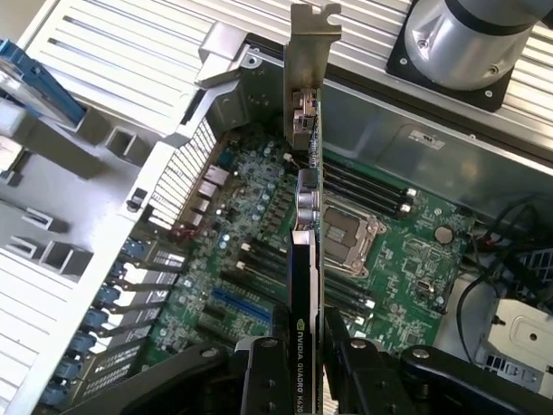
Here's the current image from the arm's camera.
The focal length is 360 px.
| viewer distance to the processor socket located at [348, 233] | 16.1 inches |
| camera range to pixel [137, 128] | 18.3 inches |
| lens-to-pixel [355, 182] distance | 16.5 inches |
